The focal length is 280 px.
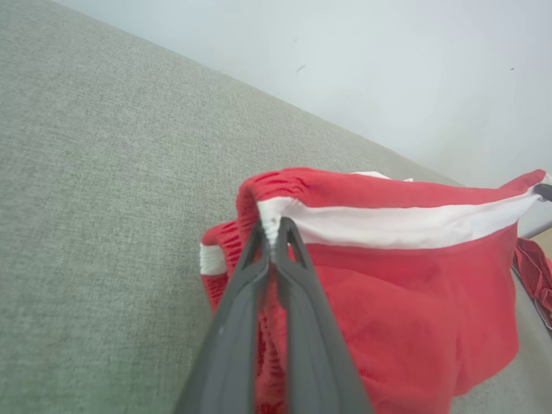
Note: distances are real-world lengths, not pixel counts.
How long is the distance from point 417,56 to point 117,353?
609mm

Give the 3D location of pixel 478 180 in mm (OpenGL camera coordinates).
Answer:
(589, 78, -807)

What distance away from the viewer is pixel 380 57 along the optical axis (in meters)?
0.498

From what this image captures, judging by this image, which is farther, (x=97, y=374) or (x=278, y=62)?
(x=278, y=62)

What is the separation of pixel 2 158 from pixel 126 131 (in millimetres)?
66

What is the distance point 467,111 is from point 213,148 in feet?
2.114

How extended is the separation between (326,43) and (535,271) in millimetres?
463

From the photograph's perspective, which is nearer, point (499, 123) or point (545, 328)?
point (545, 328)

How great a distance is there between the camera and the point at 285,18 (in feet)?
1.406

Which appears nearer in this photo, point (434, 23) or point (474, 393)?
point (474, 393)

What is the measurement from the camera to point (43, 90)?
16.0 centimetres

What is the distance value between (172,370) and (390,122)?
62.4 cm

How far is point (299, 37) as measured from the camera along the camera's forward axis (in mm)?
453

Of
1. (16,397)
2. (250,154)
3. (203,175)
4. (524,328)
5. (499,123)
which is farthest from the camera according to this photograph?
(499,123)

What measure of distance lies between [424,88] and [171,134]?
0.549 m

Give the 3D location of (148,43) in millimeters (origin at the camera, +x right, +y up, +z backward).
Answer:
(-125, 159, -270)

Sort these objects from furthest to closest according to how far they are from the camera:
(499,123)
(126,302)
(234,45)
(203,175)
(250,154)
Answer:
(499,123) → (234,45) → (250,154) → (203,175) → (126,302)

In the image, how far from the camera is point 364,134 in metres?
0.619

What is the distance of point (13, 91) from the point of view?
0.148 m

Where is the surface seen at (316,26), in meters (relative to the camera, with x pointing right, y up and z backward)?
(0.064, 0.285, -0.445)

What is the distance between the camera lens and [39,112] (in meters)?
0.149

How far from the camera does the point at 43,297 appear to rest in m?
0.102

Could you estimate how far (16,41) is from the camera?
17.5 cm
